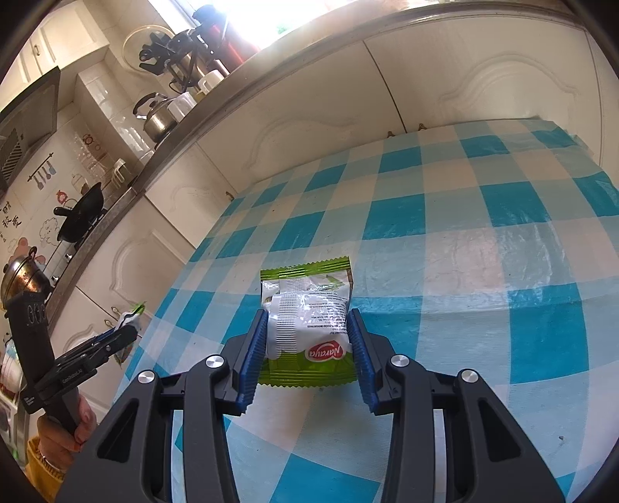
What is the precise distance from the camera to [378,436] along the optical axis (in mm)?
93

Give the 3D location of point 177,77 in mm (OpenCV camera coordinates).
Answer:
(-505, -675, 600)

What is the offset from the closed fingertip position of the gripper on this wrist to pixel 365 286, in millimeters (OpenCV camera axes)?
(38, -15, 39)

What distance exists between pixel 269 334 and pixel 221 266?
219 millimetres

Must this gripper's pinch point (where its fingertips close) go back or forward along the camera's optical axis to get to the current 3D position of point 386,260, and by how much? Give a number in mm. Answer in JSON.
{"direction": "forward", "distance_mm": 45}

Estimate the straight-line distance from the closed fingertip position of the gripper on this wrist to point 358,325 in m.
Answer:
0.034

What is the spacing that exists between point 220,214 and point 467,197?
0.613 metres

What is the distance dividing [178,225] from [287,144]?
1.931 feet

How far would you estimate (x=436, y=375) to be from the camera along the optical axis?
69 millimetres

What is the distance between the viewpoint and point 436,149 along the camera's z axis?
0.801 ft

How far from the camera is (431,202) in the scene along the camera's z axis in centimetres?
19.0

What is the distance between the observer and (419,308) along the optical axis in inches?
5.28

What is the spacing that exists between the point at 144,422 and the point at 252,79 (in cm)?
41.4

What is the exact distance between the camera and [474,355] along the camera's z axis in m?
0.096

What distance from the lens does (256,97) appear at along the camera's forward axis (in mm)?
336

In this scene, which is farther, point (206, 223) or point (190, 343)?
point (206, 223)

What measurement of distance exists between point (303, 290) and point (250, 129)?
1.253 feet

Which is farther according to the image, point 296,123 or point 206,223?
point 206,223

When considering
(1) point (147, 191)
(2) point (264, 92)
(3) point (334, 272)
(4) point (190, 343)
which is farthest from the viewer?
(1) point (147, 191)

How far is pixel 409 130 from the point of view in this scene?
30.9 cm

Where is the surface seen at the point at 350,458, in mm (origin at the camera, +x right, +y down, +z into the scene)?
(20, 105, 90)

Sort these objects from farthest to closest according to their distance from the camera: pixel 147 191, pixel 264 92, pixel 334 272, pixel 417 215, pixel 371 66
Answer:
pixel 147 191 > pixel 264 92 > pixel 371 66 > pixel 417 215 > pixel 334 272

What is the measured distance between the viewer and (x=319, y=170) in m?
0.361

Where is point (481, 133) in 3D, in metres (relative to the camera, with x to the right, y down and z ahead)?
(0.222, -0.160, 0.220)

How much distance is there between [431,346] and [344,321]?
0.054 metres

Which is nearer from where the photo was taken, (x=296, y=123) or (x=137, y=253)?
(x=296, y=123)

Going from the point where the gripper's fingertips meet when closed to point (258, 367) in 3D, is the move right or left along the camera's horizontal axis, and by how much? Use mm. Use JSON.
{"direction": "left", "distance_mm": 23}
